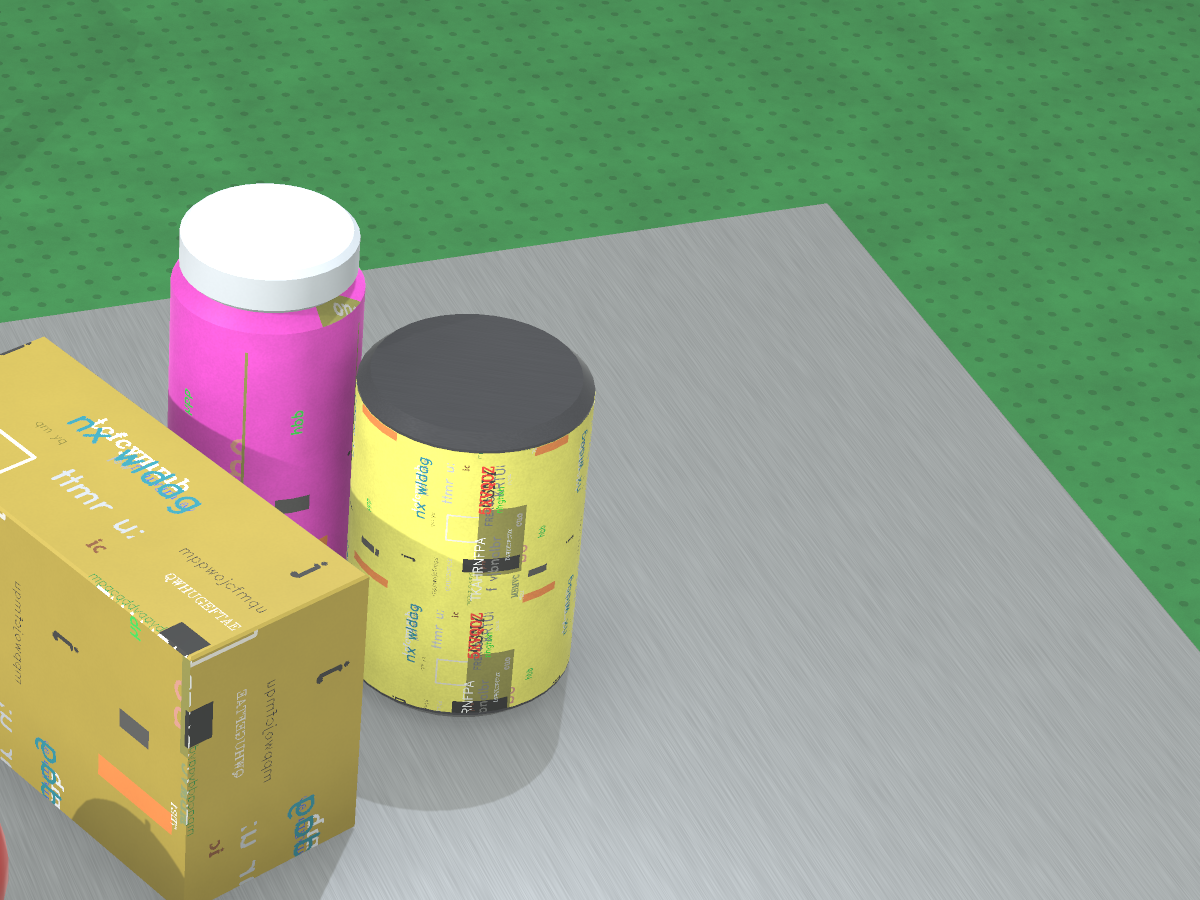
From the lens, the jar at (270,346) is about 1.2 m away.
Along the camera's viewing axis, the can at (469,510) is 1.2 m out.
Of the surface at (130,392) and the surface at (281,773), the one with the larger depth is the surface at (130,392).
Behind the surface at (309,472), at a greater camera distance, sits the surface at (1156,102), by 2.1 m.
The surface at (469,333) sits 1.2 m from the camera.
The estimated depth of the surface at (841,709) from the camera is 1.3 m.
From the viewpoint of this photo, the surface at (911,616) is 1.3 m away.
